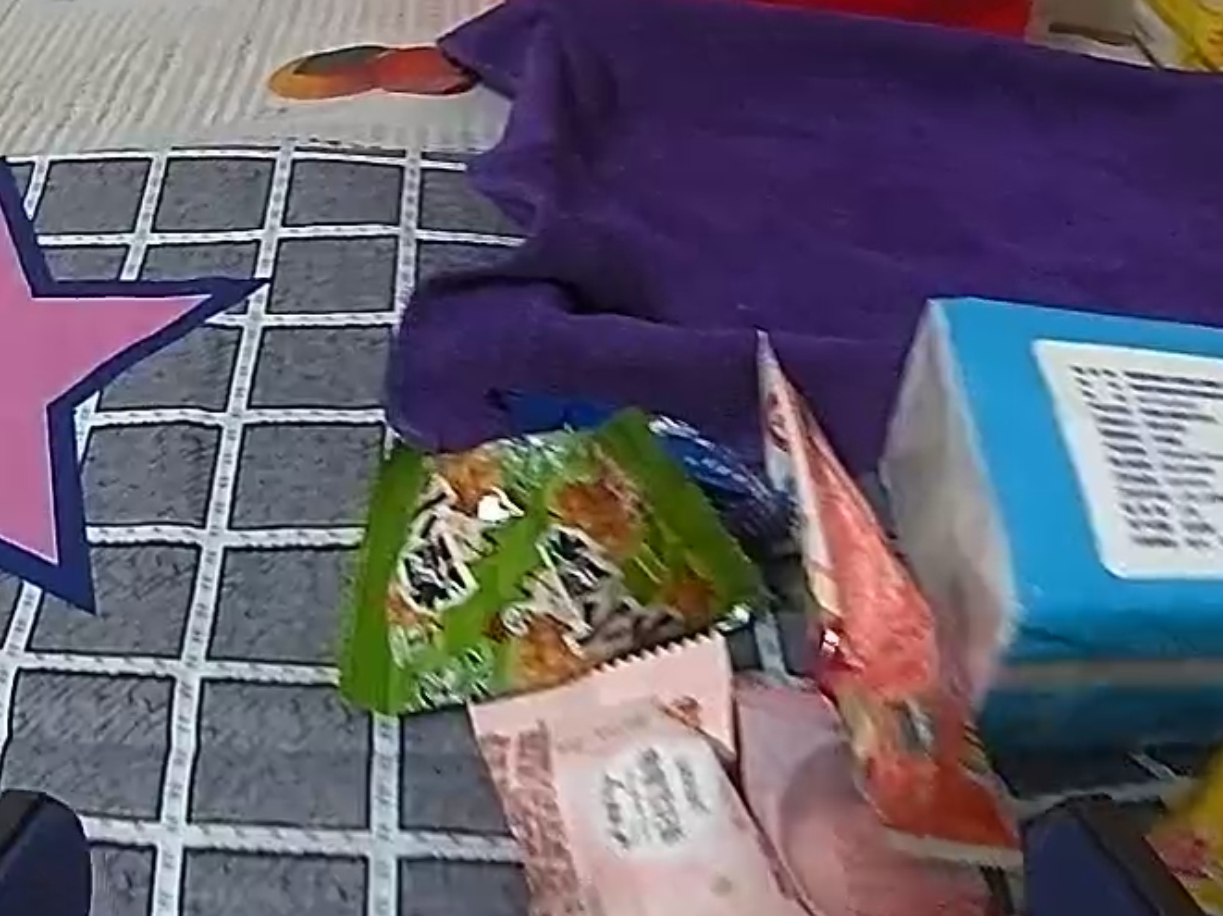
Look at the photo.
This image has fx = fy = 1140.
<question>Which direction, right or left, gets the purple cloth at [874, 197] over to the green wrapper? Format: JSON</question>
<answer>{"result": "left"}</answer>
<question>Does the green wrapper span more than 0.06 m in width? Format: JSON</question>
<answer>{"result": false}</answer>
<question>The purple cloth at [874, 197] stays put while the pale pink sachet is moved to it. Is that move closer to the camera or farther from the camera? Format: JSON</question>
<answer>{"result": "farther"}</answer>
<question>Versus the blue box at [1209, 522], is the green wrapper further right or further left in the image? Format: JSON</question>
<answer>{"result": "left"}</answer>
